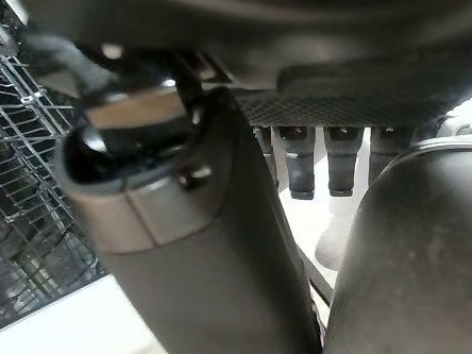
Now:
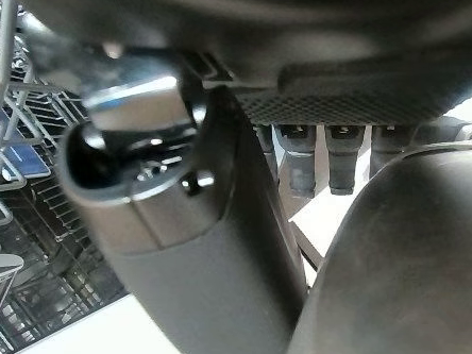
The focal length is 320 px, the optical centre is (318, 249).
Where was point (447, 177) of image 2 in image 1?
[467, 187]
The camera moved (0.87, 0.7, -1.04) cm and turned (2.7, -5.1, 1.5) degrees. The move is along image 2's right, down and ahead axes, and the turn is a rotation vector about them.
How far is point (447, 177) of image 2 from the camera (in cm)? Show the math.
In image 1: (467, 187)
Lens distortion: small
Without the rotation = (467, 187) rotated by (-2.7, 5.1, -1.5) degrees = (500, 196)
Disparity in x = 500 − 447 = 53 px
Pixels from centre = 500 − 318 = 182 px
Depth = (focal length × move right − pixels from centre × move ahead) ÷ disparity = (320 × 0.87 − 182 × (-1.04)) ÷ 53 = (278.4 − (-189.28)) ÷ 53 = 467.68 ÷ 53 = 8.8 cm
